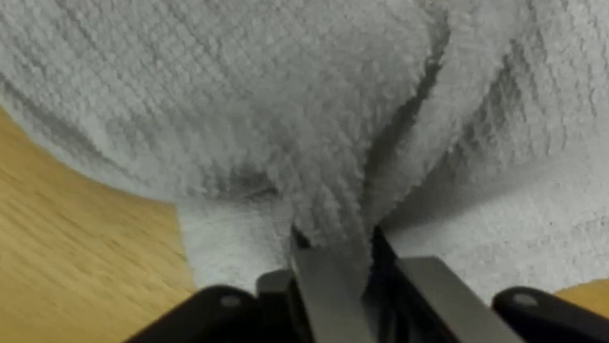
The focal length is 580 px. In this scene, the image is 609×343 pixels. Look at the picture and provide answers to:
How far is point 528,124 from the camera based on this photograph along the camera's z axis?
163mm

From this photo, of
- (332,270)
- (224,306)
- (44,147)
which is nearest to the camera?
(224,306)

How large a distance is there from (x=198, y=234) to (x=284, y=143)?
0.04 meters

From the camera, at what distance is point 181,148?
0.524ft

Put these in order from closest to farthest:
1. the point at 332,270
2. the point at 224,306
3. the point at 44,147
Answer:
1. the point at 224,306
2. the point at 332,270
3. the point at 44,147

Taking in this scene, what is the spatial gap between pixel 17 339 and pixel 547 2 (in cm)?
19.0

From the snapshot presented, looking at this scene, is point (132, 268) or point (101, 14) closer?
point (101, 14)

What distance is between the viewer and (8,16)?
0.14 m

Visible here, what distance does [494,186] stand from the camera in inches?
6.66

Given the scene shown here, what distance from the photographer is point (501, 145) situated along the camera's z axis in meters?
0.16

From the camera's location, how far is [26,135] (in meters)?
0.17

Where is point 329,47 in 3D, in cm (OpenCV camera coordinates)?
(0.6, -3.2, 15.3)

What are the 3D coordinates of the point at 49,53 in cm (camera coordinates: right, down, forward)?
(-6.8, -3.2, 14.9)

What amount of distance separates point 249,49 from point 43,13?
0.178ft

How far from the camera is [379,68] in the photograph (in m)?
0.15

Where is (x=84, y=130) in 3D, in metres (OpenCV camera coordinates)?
(-0.062, -0.012, 0.159)

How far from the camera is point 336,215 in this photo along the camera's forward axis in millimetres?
153

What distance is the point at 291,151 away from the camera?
154mm

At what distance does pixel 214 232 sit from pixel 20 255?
65 millimetres

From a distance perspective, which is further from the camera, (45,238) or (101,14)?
(45,238)

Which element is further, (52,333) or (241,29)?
(52,333)

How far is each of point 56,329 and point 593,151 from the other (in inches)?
6.82

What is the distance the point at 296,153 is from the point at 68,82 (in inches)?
2.54
